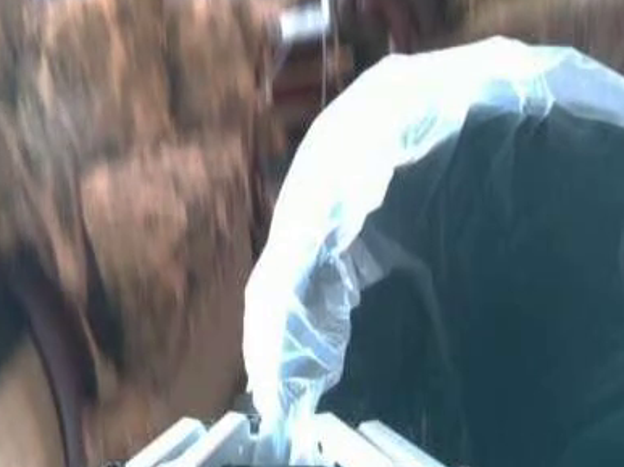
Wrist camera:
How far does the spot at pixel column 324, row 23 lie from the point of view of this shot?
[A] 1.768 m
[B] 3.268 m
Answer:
A
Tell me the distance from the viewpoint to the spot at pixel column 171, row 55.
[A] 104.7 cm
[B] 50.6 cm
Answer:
A
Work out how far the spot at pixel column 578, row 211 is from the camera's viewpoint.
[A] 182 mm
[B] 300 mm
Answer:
B
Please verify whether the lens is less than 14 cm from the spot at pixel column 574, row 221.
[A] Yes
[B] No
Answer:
B
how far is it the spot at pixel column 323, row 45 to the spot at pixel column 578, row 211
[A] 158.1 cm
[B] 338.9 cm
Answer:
A
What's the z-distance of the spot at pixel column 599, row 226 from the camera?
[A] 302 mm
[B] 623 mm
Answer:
A
